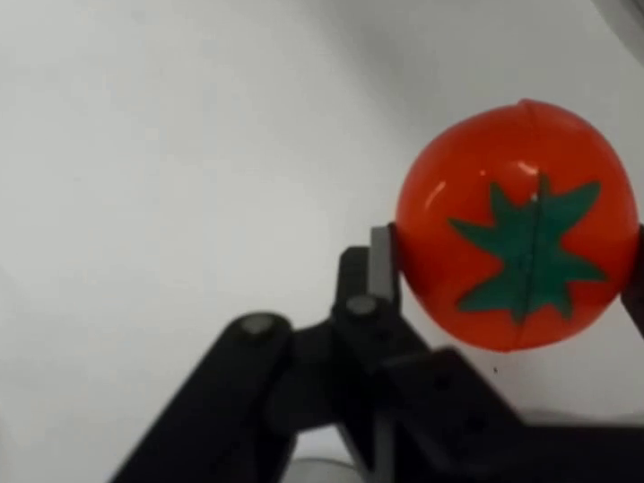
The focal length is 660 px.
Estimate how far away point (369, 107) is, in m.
0.247
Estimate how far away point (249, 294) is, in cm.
28.4
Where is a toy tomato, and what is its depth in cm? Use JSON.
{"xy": [518, 224], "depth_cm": 14.1}
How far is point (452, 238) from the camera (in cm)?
14.5
